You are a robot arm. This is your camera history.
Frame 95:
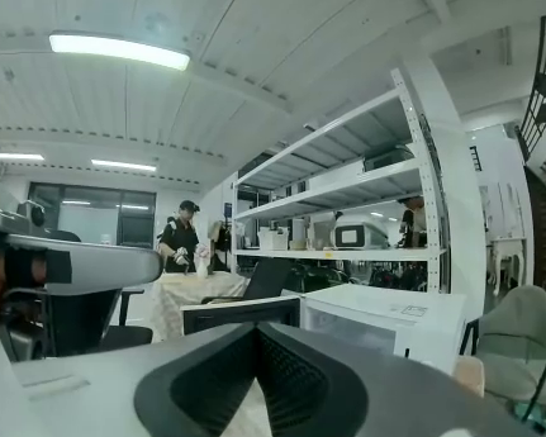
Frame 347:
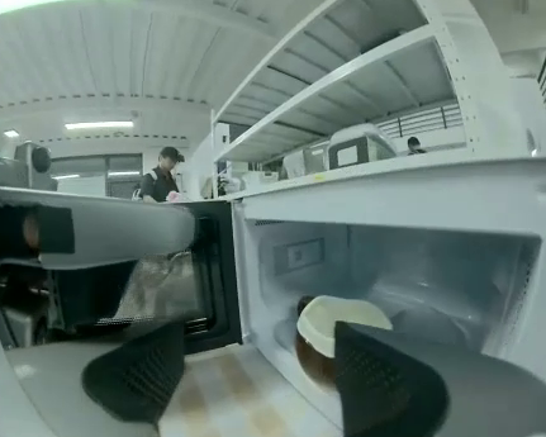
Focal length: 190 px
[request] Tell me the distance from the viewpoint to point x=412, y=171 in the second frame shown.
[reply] Around 0.09 m.
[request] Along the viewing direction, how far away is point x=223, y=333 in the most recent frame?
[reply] Around 0.26 m.
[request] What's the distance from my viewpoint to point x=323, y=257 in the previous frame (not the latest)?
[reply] Around 1.16 m.
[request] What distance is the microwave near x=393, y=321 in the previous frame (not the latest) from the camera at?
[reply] Around 0.33 m.
